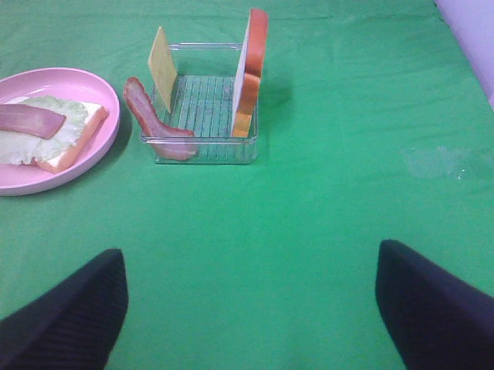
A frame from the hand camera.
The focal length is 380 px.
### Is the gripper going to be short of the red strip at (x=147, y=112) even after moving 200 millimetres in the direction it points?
yes

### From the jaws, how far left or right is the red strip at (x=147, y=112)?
Close to 107 millimetres left.

